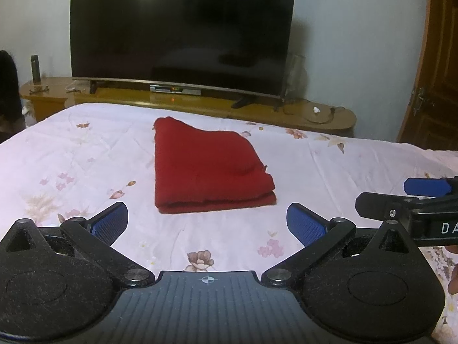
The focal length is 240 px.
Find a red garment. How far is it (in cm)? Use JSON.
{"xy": [208, 168], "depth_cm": 44.7}
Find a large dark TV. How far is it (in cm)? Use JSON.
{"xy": [182, 26], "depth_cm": 103.1}
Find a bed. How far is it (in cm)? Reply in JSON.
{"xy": [45, 168], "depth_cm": 42.2}
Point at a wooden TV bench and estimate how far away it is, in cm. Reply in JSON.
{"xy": [321, 116], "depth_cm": 113.2}
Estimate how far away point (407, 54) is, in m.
1.06
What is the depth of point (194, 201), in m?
0.39
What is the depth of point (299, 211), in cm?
11.6
